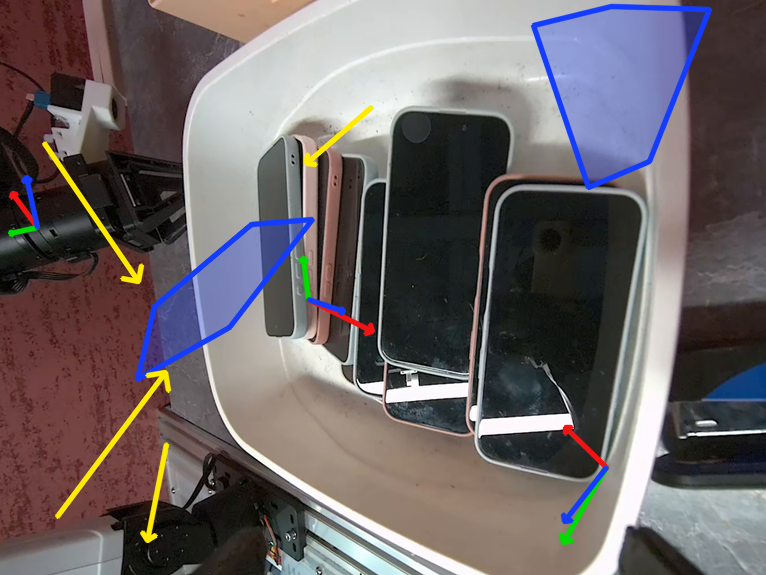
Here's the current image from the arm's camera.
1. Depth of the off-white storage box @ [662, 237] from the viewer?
13.0 centimetres
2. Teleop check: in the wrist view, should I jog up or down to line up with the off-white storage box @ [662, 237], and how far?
5.8 centimetres up
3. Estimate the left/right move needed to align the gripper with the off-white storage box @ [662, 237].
7.5 centimetres right
